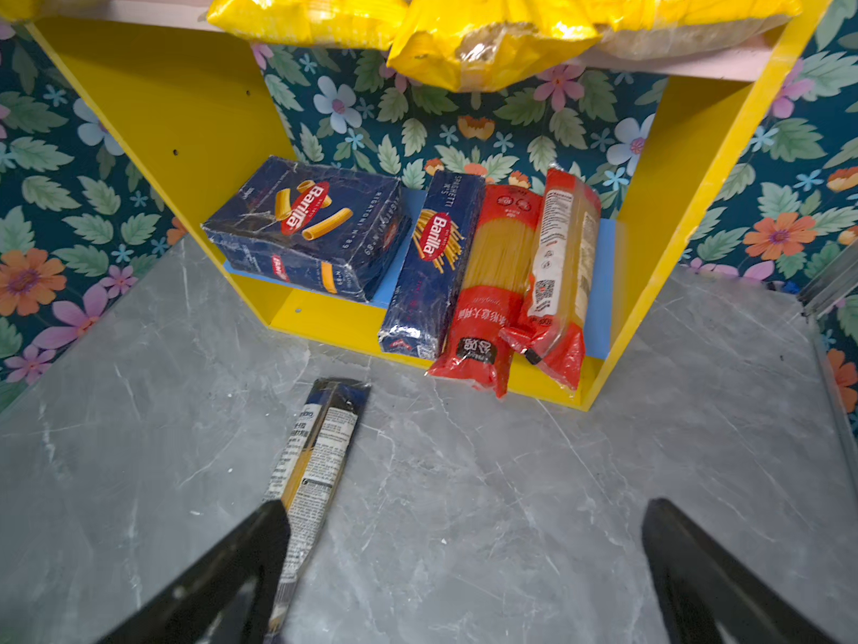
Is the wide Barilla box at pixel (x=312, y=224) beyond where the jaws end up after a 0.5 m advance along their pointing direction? no
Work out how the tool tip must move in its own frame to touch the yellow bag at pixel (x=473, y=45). right: 0.006 m, up: 0.110 m, forward: 0.104 m
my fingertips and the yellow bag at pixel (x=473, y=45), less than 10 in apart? yes
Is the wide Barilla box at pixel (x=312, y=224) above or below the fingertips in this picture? above
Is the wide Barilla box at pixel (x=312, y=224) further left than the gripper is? yes
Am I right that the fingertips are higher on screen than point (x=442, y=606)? yes
